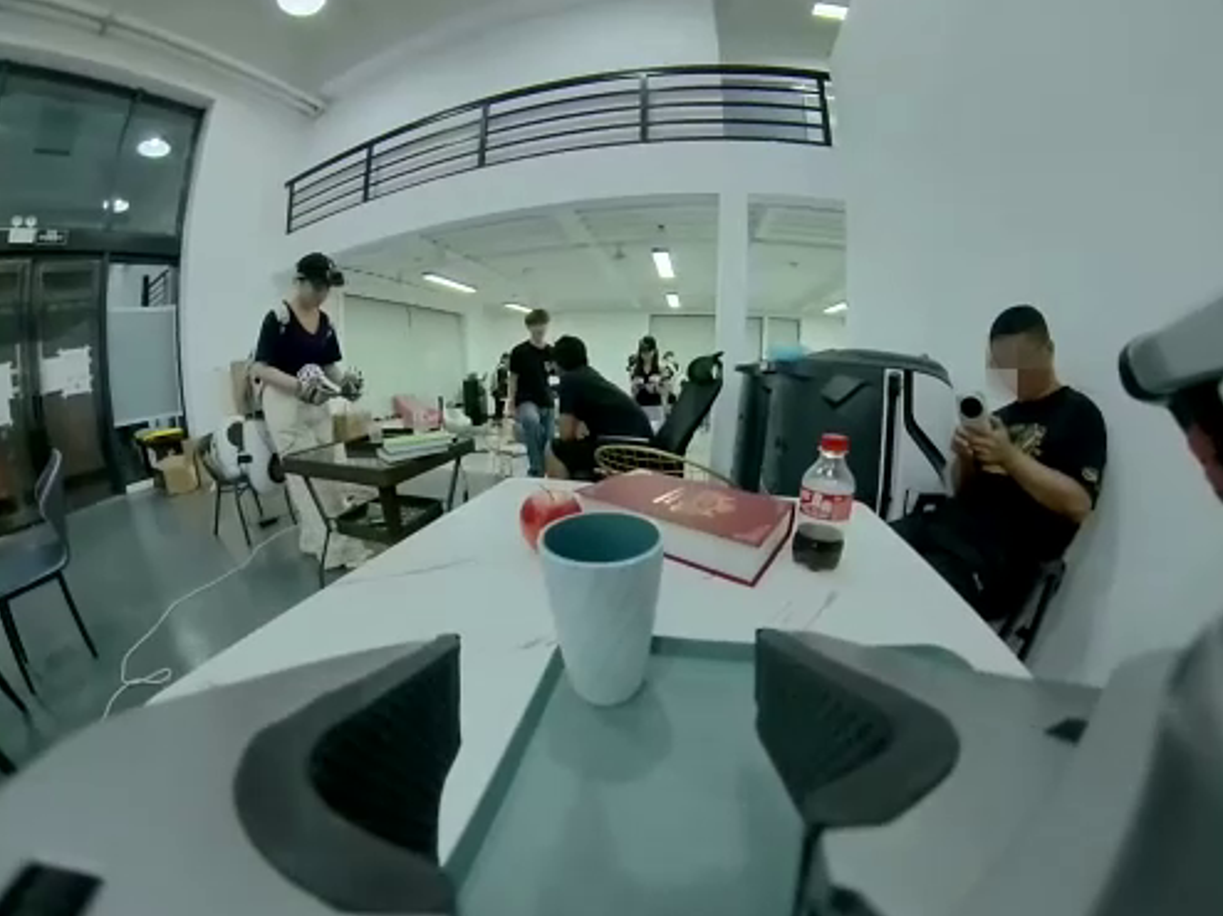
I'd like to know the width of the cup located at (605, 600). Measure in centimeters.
6.3
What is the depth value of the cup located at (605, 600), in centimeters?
20.3
